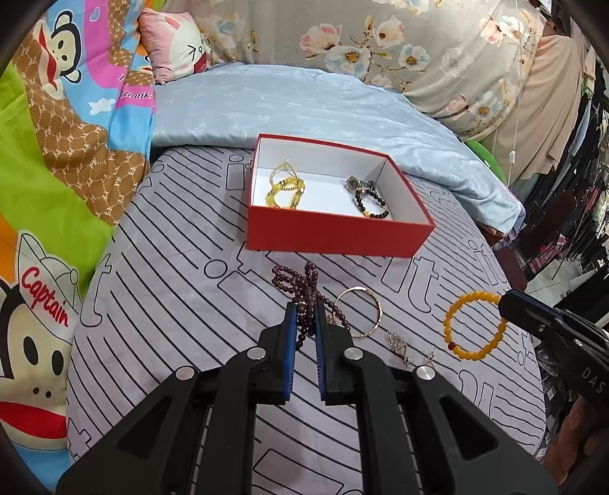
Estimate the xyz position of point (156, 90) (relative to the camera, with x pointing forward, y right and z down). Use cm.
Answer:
(51.3, -47.9, -50.7)

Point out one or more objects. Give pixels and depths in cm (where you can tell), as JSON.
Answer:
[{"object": "red box", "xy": [335, 236], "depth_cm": 26.0}, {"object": "striped bed sheet", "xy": [171, 289], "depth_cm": 21.0}, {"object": "metal watch", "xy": [358, 186], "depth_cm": 37.0}, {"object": "dark bead bracelet", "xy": [371, 206]}, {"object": "blue pillow", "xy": [305, 110], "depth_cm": 52.7}, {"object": "thin gold bangle", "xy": [364, 312]}]

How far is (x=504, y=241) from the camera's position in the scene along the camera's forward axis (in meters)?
0.75

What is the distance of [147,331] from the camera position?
17.6 centimetres

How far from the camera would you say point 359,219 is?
24.0 cm

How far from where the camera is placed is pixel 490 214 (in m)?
0.53

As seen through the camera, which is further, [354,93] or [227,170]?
[354,93]

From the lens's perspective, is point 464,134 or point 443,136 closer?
point 443,136

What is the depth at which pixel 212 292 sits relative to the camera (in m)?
0.22

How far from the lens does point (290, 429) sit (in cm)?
15.5

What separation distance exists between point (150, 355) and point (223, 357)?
71 millimetres

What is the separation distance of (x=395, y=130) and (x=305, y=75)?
1.819 ft

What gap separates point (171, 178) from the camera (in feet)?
1.05

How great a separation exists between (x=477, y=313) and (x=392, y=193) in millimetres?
242

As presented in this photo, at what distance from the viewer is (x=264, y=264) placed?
0.26 m

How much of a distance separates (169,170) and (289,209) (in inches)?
10.03

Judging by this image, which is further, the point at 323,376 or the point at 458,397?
the point at 323,376

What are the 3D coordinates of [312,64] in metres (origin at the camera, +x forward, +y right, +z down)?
(0.887, 0.039, -0.890)
